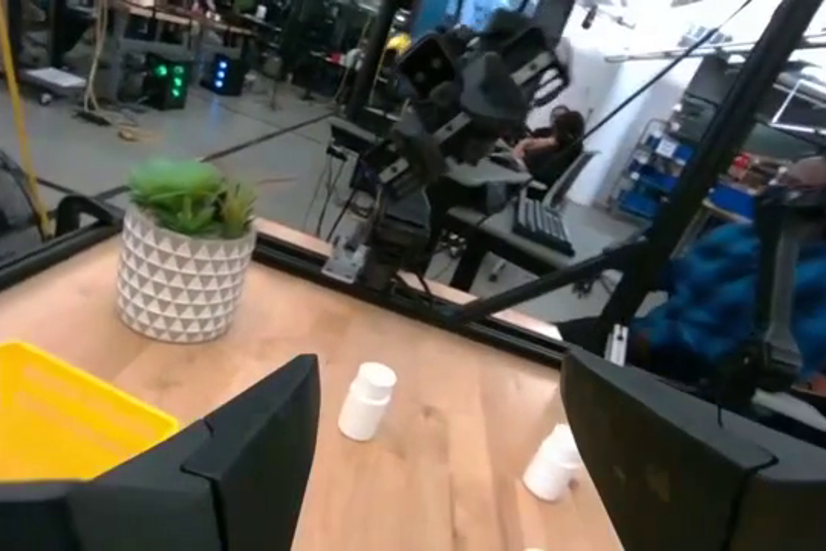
How far does the arm still need to advance before the fingertips are even with the tray seen at [3, 414]?
Answer:
22.0 centimetres
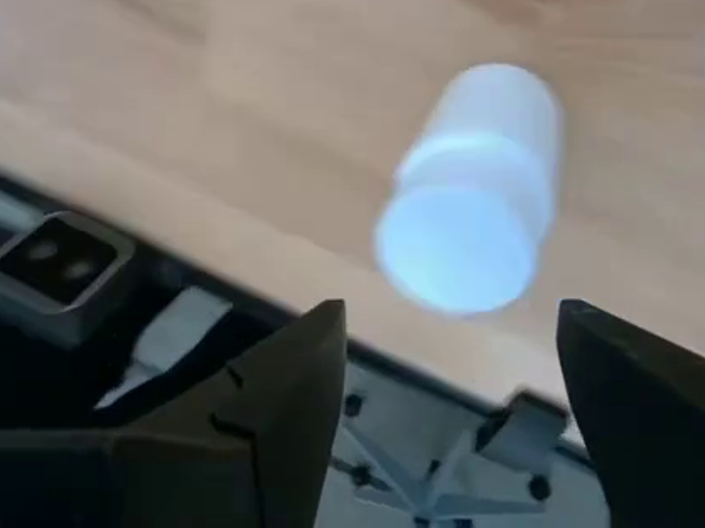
How far does the arm still need to advance before the fingertips are even with the metal bracket seen at [56, 265]?
Answer:
11.4 centimetres
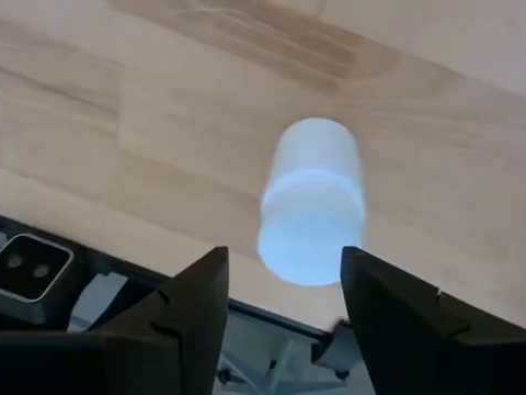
How far does the arm still need to advance before the fingertips are even with the standing pill bottle seen at [312, 200]?
Answer:
1.4 centimetres
